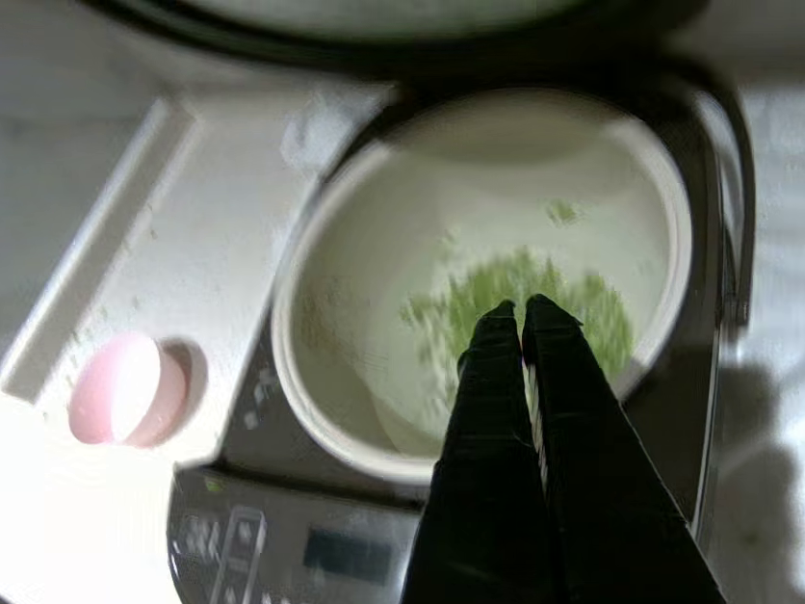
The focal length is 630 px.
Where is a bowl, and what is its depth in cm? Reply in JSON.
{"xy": [520, 184], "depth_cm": 40.5}
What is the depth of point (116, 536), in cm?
57.4
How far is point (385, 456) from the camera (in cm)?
29.9
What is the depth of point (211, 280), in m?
0.662
